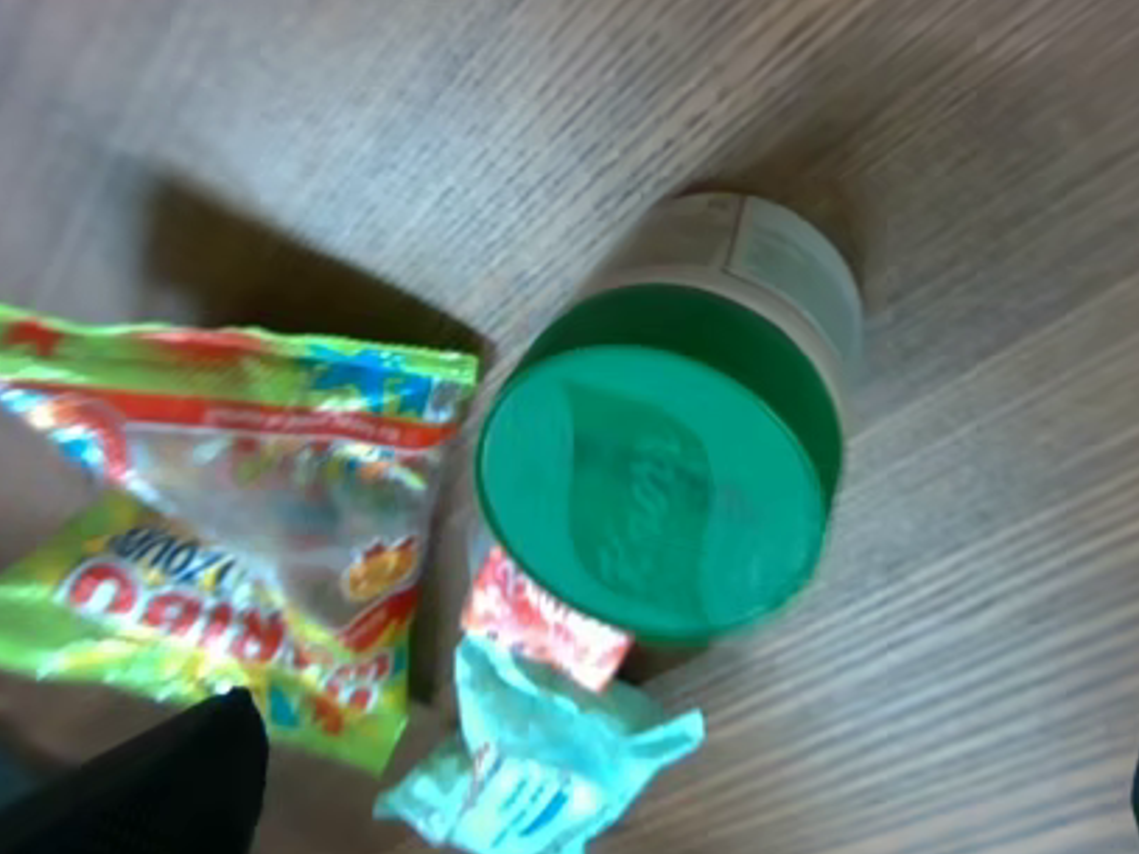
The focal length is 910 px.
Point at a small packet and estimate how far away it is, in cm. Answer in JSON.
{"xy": [132, 609], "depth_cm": 28.4}
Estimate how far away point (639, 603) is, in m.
0.176
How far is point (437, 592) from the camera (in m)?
0.312
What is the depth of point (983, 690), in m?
0.280
